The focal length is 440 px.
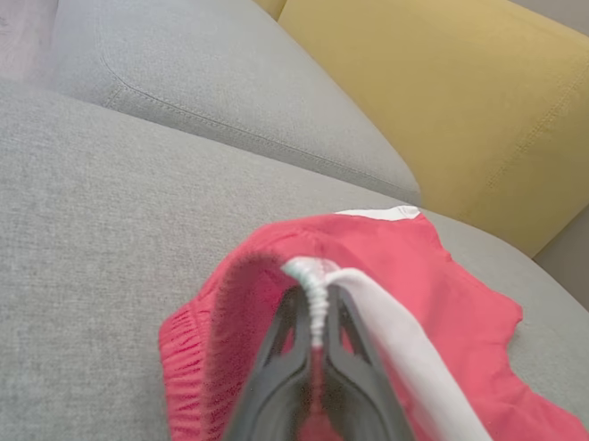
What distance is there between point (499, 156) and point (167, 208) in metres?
0.659

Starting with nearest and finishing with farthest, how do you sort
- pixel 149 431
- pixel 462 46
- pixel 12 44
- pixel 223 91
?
pixel 149 431, pixel 223 91, pixel 462 46, pixel 12 44

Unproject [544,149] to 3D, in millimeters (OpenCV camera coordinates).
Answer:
(418, -119, 719)

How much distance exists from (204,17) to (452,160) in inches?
19.68

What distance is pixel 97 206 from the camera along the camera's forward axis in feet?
0.719

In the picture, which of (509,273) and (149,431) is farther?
(509,273)

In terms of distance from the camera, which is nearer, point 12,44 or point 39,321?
point 39,321

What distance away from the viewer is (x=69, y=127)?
0.891ft

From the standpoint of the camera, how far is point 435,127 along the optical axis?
33.63 inches

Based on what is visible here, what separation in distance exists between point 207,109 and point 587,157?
26.04 inches

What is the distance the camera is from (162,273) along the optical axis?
0.664 ft

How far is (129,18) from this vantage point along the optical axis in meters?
0.641

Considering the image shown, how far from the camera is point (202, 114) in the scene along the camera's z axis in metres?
0.532

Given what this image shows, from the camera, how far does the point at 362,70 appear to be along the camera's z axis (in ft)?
3.587

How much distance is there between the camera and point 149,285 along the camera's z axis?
19.2cm

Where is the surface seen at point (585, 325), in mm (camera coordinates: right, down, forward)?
(342, 122, 481)

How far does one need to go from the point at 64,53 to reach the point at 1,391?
2.017ft

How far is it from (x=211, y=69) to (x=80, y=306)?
48.9 cm

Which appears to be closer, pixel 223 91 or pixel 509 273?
pixel 509 273

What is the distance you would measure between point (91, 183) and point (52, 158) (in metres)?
0.025

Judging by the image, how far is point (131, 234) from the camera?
0.213 m

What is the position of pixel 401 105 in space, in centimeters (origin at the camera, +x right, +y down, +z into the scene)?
(22.9, -24.4, 95.0)

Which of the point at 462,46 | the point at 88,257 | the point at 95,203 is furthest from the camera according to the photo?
the point at 462,46
